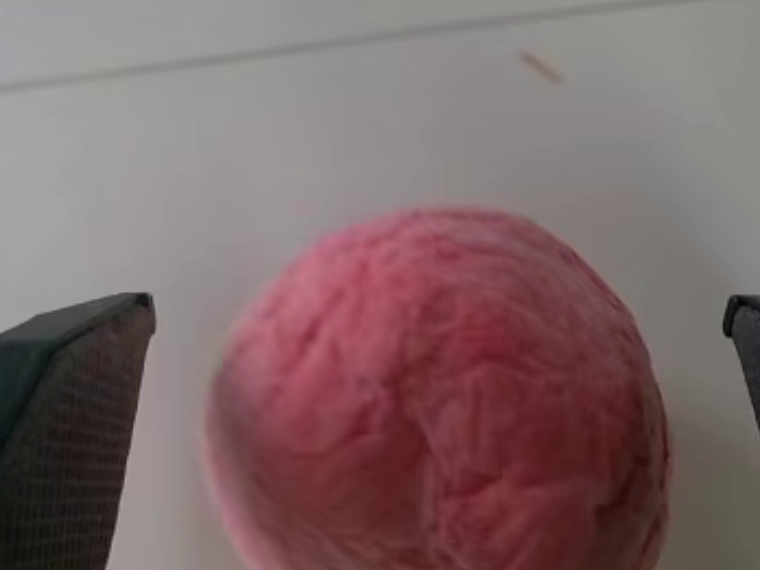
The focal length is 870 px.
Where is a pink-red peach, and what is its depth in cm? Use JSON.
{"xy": [440, 435], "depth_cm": 8.3}
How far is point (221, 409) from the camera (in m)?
0.099
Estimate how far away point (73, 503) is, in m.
0.077
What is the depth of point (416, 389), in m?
0.084
